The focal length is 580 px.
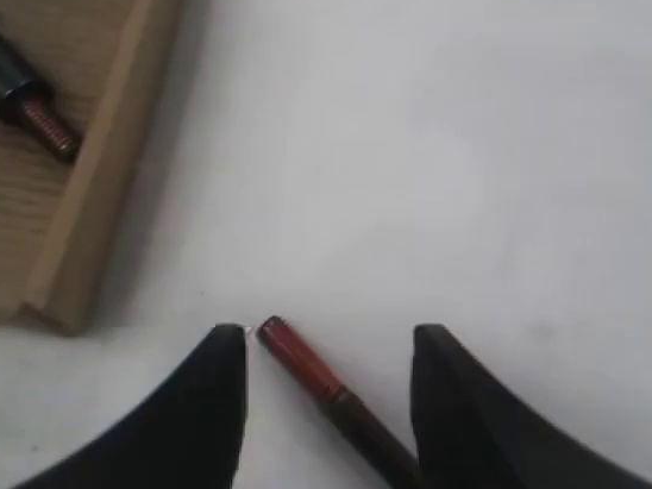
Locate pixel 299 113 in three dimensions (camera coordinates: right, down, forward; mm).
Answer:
(-9, -45, 197)

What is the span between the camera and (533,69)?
0.216 meters

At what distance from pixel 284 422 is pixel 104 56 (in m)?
0.130

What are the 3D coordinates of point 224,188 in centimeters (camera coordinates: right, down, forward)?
(-3.2, -1.8, 18.5)

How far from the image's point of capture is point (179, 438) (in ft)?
0.257

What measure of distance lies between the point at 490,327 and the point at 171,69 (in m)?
0.134

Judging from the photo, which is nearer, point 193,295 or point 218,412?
point 218,412

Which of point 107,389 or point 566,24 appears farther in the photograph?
point 566,24

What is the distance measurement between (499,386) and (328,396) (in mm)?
76

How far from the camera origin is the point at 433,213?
19.2 cm

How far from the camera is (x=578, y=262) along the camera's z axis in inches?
7.64

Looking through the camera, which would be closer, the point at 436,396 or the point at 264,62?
the point at 436,396

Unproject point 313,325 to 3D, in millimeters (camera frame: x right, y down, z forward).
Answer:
(-4, 24, 175)

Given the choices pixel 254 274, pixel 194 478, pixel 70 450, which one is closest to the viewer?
pixel 194 478

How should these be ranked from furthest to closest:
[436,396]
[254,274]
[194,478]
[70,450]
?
[254,274] > [70,450] > [436,396] > [194,478]

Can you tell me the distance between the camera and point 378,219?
0.189 metres

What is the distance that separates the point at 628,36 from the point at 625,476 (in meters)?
0.209

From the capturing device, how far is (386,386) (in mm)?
173

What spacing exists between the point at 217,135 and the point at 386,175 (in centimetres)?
5.8

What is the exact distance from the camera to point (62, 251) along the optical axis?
13.2 centimetres

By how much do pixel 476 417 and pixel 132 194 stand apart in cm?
13.1

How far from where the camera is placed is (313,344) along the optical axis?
174 mm

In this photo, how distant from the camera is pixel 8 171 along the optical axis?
0.175m
